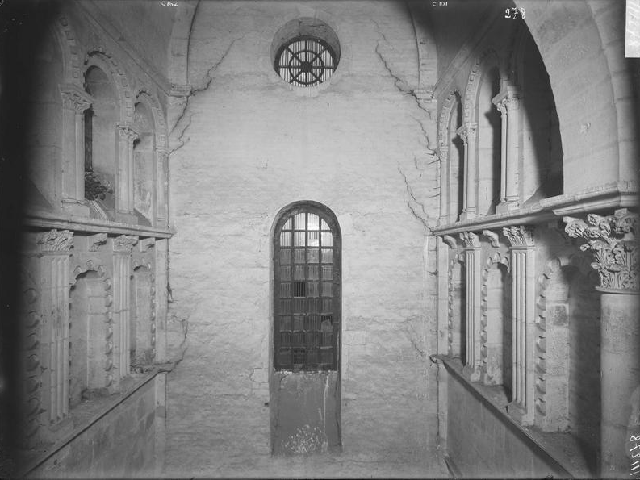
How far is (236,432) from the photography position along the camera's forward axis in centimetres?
743

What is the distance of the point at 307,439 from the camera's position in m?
7.52

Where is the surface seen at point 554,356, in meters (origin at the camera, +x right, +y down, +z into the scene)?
(2.57, 1.27, 4.31)

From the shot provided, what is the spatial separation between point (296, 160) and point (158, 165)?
8.40 feet

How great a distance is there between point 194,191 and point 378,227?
3592 millimetres

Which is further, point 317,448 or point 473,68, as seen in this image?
point 317,448

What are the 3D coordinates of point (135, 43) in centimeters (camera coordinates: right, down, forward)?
(-289, -308, 619)

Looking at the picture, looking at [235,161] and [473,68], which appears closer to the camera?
[473,68]

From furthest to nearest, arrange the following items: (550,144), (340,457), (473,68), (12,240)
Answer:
(340,457) → (473,68) → (550,144) → (12,240)

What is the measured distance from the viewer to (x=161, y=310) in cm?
739

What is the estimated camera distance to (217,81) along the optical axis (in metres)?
7.60

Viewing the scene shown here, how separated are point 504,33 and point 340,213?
3.88 meters

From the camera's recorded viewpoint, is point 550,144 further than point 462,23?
No

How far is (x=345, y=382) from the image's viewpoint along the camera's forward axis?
7.50 metres

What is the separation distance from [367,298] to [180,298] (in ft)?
11.7

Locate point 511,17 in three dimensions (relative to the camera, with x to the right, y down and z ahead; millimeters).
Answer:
(2226, -2593, 4588)

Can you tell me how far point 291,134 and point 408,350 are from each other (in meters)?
4.71

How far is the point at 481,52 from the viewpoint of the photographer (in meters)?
5.49

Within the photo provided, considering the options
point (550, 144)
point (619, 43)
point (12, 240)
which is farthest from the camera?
point (550, 144)

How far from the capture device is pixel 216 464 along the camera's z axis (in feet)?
24.0

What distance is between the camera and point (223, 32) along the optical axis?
767 centimetres

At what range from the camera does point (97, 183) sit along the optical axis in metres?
5.54

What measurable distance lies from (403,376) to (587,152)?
5.48 meters
